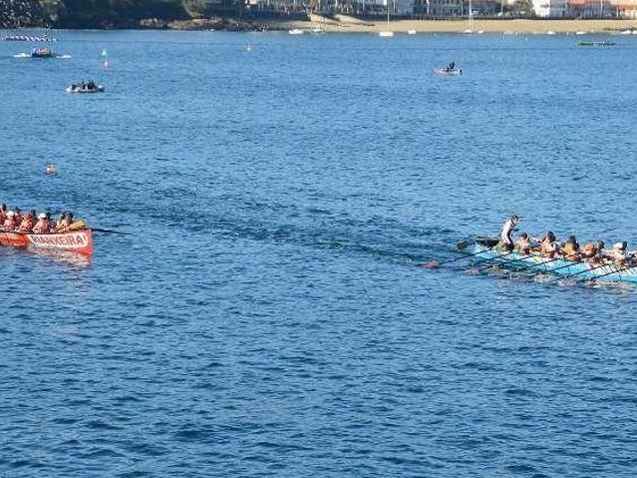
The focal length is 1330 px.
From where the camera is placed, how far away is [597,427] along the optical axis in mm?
45462

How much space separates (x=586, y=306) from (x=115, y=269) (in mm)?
23023

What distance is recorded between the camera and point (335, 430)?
44.8m

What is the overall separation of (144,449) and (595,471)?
14.5 meters

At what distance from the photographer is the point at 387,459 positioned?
42520mm

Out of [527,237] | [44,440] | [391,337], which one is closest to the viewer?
[44,440]

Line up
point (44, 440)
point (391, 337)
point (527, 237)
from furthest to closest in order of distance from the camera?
point (527, 237) → point (391, 337) → point (44, 440)

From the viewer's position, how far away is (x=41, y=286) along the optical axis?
204 ft

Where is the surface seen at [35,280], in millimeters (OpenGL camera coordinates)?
(-13483, -1994, -63235)

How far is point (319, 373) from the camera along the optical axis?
50.3 meters

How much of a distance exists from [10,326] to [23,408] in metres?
10.0

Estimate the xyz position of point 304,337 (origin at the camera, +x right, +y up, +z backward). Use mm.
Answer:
(-577, -4082, -54822)

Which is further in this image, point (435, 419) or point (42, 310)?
point (42, 310)

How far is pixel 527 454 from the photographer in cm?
4311

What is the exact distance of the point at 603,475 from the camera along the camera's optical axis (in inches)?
1636

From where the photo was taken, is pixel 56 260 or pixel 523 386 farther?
pixel 56 260

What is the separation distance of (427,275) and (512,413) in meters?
18.7

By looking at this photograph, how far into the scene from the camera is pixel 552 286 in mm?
62978

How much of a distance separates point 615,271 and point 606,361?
11184 millimetres

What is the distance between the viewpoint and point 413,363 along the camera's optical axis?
5166 centimetres

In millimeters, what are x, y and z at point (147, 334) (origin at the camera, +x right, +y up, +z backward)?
(-7119, -3974, -55092)

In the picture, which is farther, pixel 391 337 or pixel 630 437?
pixel 391 337

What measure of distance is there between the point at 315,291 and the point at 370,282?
10.0ft
